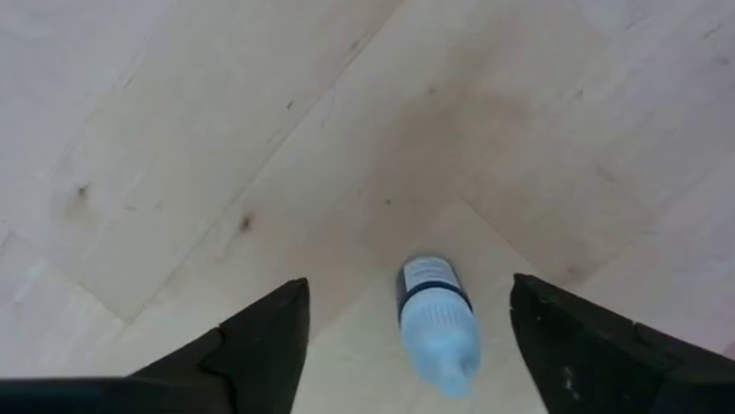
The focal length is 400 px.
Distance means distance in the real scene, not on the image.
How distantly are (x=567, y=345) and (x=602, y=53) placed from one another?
0.079m

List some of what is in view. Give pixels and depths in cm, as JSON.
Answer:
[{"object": "pale matt wooden tabletop", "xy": [219, 137], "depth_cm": 11.9}]

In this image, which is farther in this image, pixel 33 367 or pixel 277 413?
pixel 33 367

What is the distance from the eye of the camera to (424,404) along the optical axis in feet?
0.436

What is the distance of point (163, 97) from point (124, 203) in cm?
3.6

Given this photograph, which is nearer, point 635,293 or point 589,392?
point 589,392

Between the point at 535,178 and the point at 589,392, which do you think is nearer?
the point at 589,392

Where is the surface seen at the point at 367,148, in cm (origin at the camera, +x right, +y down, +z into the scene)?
(0.0, -1.7, 11.7)

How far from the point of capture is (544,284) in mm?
96

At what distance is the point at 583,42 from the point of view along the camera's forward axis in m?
0.107

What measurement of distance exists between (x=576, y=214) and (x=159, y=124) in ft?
0.414

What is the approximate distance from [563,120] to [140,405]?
0.115 meters

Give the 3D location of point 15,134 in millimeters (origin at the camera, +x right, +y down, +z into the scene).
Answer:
(-108, -22, 122)

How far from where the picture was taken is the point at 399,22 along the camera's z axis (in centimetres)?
10.9

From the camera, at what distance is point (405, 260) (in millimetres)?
123

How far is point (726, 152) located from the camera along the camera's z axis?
0.111 metres

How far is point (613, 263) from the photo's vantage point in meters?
0.119

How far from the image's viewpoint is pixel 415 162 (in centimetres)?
11.7
